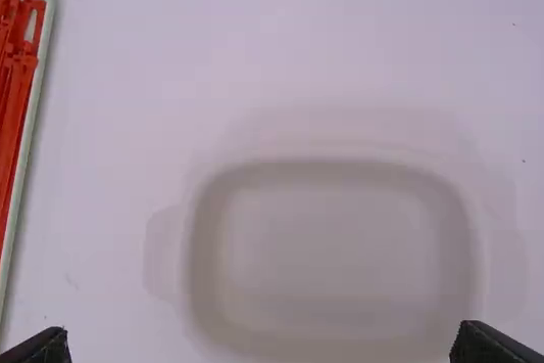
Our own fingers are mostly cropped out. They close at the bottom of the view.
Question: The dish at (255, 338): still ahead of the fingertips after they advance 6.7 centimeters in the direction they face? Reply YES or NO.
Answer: YES

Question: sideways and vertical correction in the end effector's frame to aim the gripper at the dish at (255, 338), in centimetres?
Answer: left by 0.6 centimeters and down by 14.4 centimeters

